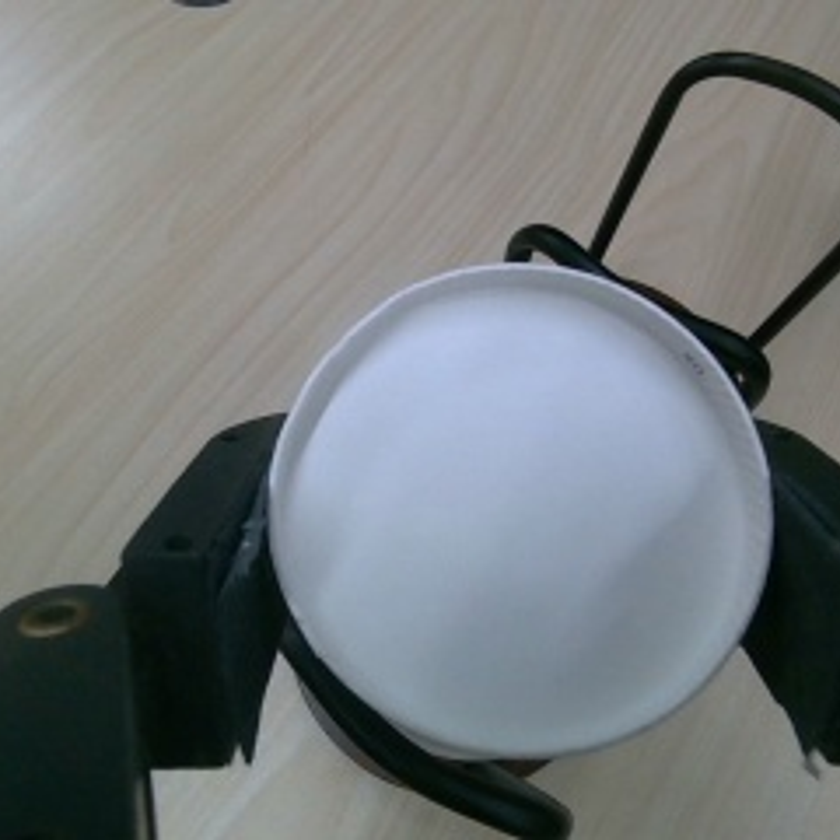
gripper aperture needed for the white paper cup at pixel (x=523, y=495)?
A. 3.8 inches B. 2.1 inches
B.
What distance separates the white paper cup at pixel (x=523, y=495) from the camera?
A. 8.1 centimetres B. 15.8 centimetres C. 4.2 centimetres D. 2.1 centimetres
A.
